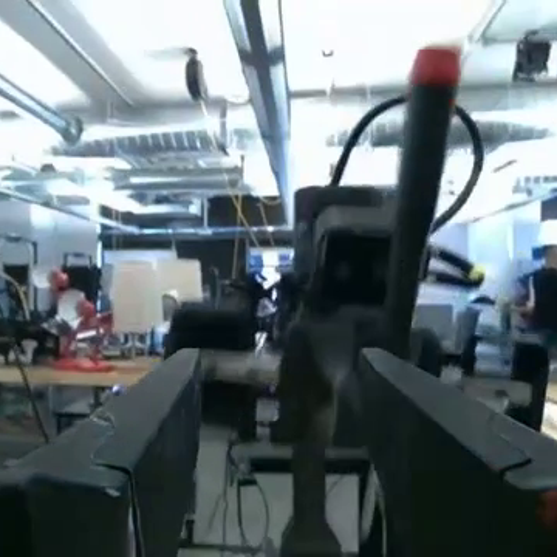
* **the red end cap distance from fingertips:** 0.106 metres.
